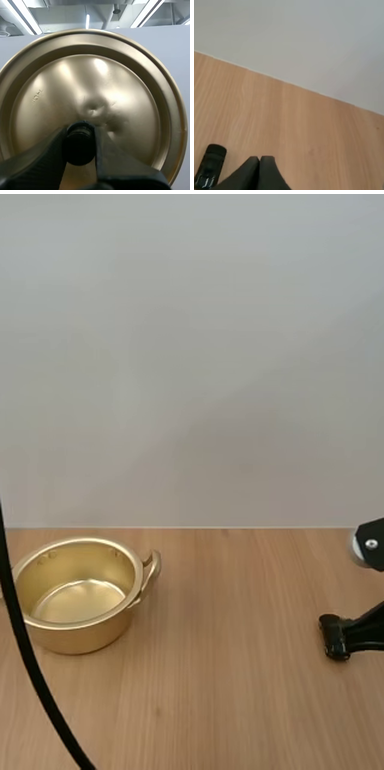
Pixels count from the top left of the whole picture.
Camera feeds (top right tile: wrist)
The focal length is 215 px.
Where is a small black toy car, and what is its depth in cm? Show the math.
Position in the image: (210, 166)
Endpoints: (199, 164), (220, 171)
Size in the image = sqrt((220 - 199)^2 + (171 - 164)^2) = 22 px
Real size: about 2.8 cm
Distance = focal length * real size / size in the image = 215 * 2.8 / 22 = 27.4 cm
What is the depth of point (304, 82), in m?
0.471
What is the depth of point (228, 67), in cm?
42.8
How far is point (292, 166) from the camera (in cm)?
33.6
